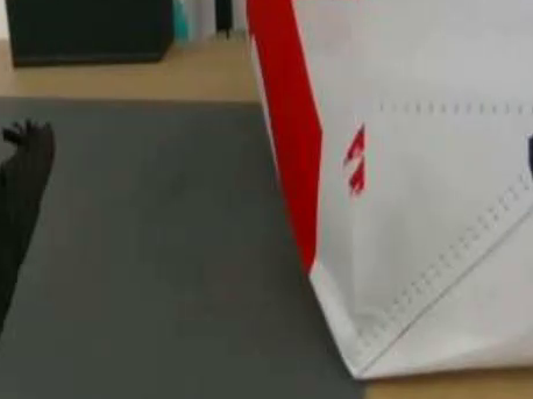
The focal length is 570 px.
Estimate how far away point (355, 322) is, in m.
0.256
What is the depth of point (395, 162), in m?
0.236
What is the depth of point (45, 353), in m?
0.290
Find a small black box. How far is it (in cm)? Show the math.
Pixel: (76, 11)
Opposite edges: (7, 14), (171, 9)
Size in the image = sqrt((171 - 7)**2 + (14 - 9)**2) = 164 px
Physical size ~ 21.1 cm
Depth = focal length * physical size / size in the image = 570 * 21.1 / 164 = 73.3 cm
